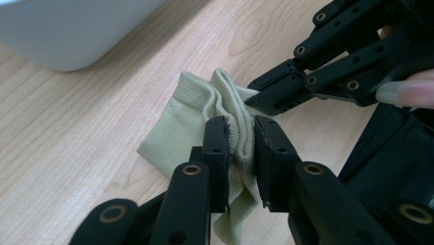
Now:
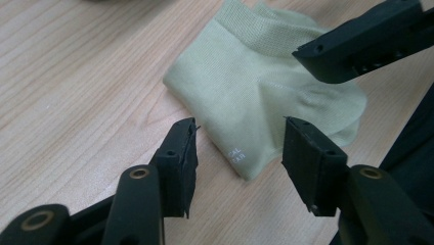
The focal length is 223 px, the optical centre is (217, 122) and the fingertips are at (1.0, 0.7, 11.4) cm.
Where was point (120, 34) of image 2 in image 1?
[96, 101]
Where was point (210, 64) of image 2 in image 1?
[174, 139]
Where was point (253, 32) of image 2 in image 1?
[208, 102]
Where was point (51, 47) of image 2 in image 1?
[32, 119]
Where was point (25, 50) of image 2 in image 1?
[7, 124]
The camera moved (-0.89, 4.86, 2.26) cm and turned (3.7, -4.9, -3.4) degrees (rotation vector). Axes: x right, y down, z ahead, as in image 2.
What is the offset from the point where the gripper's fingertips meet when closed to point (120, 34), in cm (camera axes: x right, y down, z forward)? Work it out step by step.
In image 1: (96, 101)
Lens distortion: small
With the camera's turn undone = (96, 101) rotated by (-3.7, 4.9, 3.4) degrees = (121, 110)
Disparity in y = 110 − 34 = 76 px
Pixels from centre = 110 − 122 = -12 px
Depth = (focal length × move down − pixels from centre × move ahead) / disparity = (223 × 4.86 − (-12) × 2.26) / 76 = (1083.78 − (-27.12)) / 76 = 1110.9 / 76 = 14.6 cm
Right of the camera = (x − centre x) × depth / focal length = (120 − 217) × 14.6 / 223 = -6.4 cm
Down from the camera = (y − centre y) × depth / focal length = (34 − 122) × 14.6 / 223 = -5.8 cm
Offset = (right, down, depth) − fingertips = (-6.4, -5.8, 14.6) − (1.0, 0.7, 11.4) = (-7.4, -6.5, 3.2) cm
If I closed now, would that point be between the fingertips? no
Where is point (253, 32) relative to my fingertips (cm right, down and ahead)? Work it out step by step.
In image 1: (208, 102)
Lens distortion: small
With the camera's turn undone = (208, 102) rotated by (-3.7, 4.9, 3.4) degrees = (228, 117)
Disparity in y = 117 − 32 = 85 px
Pixels from centre = 117 − 122 = -5 px
Depth = (focal length × move down − pixels from centre × move ahead) / disparity = (223 × 4.86 − (-5) × 2.26) / 85 = (1083.78 − (-11.3)) / 85 = 1095.08 / 85 = 12.9 cm
Right of the camera = (x − centre x) × depth / focal length = (253 − 217) × 12.9 / 223 = 2.1 cm
Down from the camera = (y − centre y) × depth / focal length = (32 − 122) × 12.9 / 223 = -5.2 cm
Offset = (right, down, depth) − fingertips = (2.1, -5.2, 12.9) − (1.0, 0.7, 11.4) = (1.1, -5.9, 1.5) cm
If I closed now, would that point be between the fingertips? no
